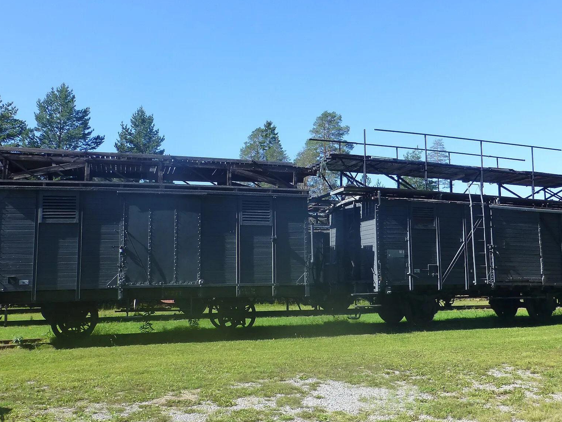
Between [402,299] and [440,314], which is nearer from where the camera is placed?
[402,299]

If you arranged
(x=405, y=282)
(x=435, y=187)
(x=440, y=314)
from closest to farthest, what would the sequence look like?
(x=405, y=282)
(x=440, y=314)
(x=435, y=187)

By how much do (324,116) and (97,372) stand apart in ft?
168

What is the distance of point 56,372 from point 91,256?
482 centimetres

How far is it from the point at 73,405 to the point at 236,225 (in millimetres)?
8313

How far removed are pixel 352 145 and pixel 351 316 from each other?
6463 mm

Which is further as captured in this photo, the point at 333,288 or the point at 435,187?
the point at 435,187

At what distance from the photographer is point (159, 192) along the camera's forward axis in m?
14.7

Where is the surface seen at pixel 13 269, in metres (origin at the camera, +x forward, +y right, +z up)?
(13.55, -6.90, -1.51)

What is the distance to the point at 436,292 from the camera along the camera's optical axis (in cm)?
1732

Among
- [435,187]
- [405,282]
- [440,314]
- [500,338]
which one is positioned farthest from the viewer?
[435,187]

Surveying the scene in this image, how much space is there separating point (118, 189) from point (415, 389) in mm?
9703

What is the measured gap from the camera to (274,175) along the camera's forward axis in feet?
53.4

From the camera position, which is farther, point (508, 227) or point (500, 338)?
point (508, 227)

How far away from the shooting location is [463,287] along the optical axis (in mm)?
17484

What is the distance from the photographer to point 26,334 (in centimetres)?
1625

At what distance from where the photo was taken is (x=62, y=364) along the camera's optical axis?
10.6 metres

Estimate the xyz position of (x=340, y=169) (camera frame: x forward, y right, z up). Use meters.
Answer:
(18.05, 2.09, 1.44)

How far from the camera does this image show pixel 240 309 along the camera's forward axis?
15605mm

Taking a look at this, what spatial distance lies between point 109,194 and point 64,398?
24.8 ft

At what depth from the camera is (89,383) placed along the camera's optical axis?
8668 millimetres

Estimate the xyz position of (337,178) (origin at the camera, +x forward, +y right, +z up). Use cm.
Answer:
(5490, 605, 351)

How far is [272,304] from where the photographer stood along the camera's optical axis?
91.3 feet
